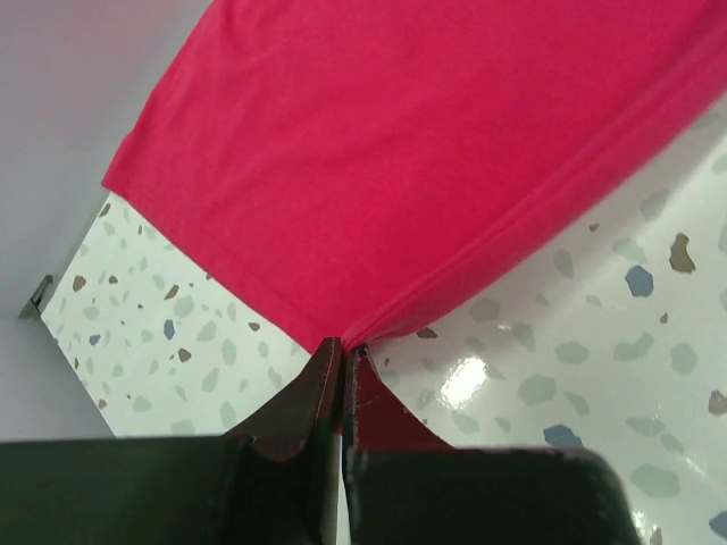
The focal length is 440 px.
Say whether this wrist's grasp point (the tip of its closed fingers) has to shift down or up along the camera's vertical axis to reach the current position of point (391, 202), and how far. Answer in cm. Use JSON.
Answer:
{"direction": "up", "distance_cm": 6.8}

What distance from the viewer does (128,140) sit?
0.38m

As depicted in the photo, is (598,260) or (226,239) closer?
(598,260)

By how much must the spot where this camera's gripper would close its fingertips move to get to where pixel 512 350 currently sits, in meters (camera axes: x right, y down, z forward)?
(0.085, 0.016, 0.093)

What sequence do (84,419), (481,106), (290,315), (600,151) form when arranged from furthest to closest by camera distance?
(84,419), (290,315), (481,106), (600,151)

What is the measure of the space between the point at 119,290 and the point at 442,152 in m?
0.30

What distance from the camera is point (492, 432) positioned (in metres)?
0.24

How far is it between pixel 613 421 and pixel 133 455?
0.24 metres

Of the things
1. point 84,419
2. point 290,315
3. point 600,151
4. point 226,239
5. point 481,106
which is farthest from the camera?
point 84,419

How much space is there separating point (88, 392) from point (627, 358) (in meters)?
0.42

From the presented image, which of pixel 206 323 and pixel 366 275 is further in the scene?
pixel 206 323

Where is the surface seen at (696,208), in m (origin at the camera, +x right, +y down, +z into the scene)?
(0.157, -0.033, 0.210)

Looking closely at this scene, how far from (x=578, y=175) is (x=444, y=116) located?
8.1 cm

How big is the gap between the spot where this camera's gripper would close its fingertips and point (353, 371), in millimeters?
37

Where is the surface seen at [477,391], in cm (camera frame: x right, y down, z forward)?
(6.0, 6.4, 24.7)

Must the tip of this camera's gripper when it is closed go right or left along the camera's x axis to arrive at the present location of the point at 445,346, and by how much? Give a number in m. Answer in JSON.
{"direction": "right", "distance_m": 0.052}

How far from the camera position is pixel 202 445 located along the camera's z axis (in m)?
0.03

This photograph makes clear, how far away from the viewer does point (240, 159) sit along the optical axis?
32.1 cm

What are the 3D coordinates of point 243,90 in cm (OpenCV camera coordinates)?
(-9.4, -13.8, 32.6)

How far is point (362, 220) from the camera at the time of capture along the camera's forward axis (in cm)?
27.0

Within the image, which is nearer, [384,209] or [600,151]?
[600,151]

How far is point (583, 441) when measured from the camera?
22.2cm

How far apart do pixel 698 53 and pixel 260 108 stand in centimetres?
25.7

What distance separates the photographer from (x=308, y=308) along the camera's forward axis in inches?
11.23

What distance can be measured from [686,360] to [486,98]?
16.6 centimetres

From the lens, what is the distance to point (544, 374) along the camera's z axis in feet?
0.76

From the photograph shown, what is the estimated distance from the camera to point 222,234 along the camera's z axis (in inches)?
12.82
